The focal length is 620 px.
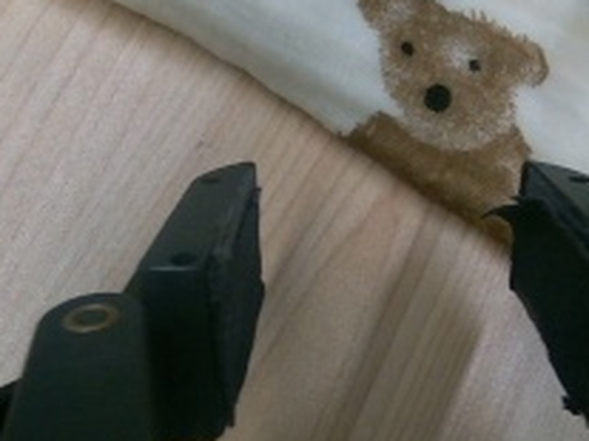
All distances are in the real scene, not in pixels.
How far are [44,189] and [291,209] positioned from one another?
0.155ft

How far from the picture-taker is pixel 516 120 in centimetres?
11.9

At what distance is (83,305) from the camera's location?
0.246 feet

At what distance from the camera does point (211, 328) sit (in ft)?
0.24

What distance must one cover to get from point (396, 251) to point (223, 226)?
0.05 meters

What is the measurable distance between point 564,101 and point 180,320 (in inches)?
3.55

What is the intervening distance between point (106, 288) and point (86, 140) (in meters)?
0.03

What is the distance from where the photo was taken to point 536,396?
11.4 cm

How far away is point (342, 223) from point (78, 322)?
60 mm

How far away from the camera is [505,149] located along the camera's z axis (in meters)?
0.12

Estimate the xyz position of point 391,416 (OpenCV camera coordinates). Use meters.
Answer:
(0.018, 0.036, 0.112)

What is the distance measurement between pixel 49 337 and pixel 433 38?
0.09 m

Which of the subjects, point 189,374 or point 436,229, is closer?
point 189,374

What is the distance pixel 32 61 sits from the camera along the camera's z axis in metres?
0.13

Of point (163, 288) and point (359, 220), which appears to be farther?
point (359, 220)

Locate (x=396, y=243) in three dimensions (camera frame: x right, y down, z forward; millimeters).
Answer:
(20, 4, 121)

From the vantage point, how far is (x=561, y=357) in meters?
0.08

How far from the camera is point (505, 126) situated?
118 mm

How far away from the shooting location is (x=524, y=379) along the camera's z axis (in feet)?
0.38

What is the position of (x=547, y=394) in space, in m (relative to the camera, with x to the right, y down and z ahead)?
(0.048, 0.033, 0.114)

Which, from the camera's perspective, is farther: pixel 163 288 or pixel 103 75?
pixel 103 75
